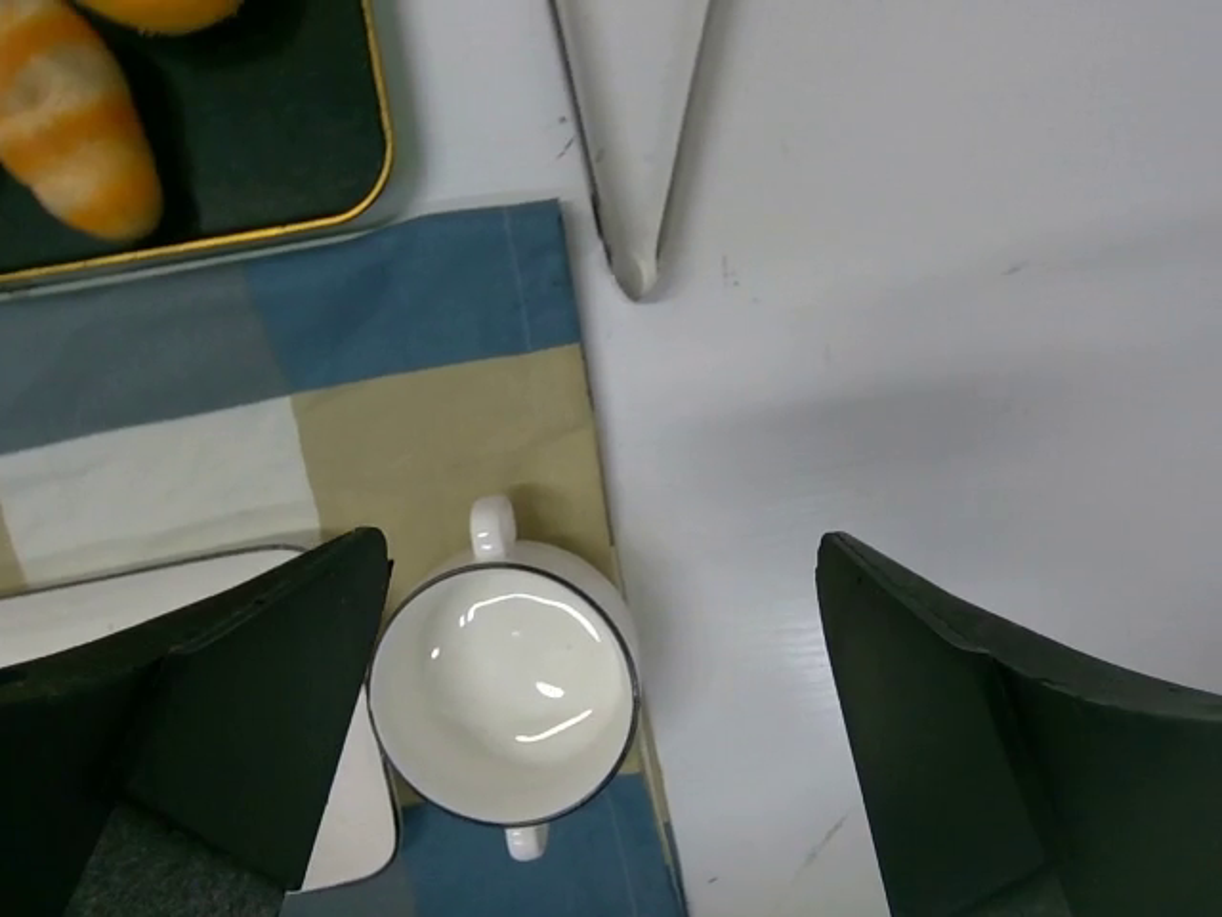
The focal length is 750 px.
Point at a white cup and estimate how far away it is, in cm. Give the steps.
Location: (503, 679)
Endpoints: (429, 799), (594, 570)
Size in pixels = √((594 - 429)² + (799 - 570)²) = 282 px
Actual size ≈ 11.2 cm
Depth = focal length · actual size / size in pixels = 750 · 11.2 / 282 = 29.8 cm
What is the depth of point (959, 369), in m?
0.32
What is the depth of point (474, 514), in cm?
29.2
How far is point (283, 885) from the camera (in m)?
0.11
